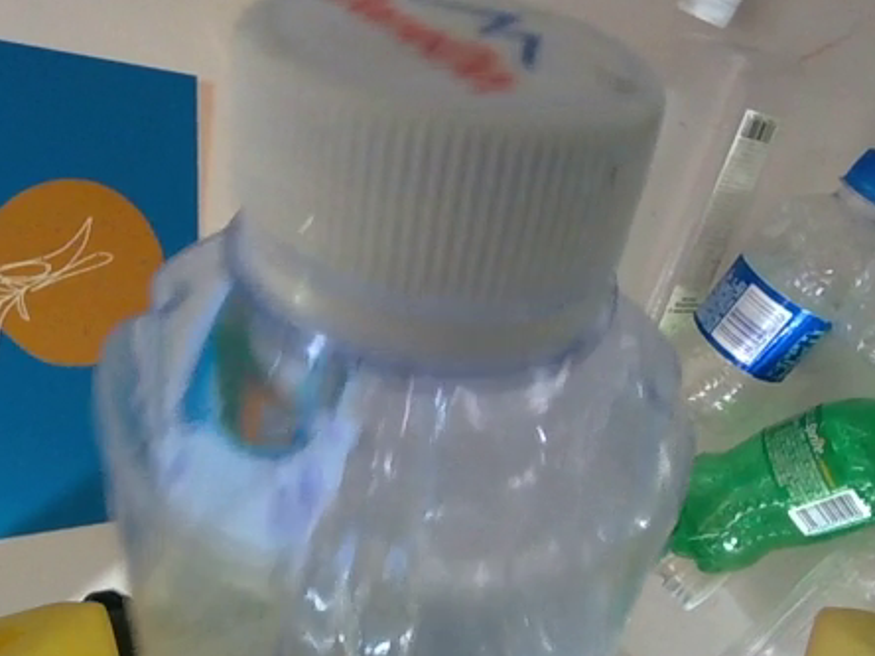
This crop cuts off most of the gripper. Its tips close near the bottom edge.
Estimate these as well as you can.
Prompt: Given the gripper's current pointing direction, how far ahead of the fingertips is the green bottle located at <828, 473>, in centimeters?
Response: 22.1 centimeters

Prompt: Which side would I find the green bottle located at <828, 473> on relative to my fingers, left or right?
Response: right

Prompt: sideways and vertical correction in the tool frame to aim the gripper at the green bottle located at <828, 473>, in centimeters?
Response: 16.7 centimeters right; 12.7 centimeters down

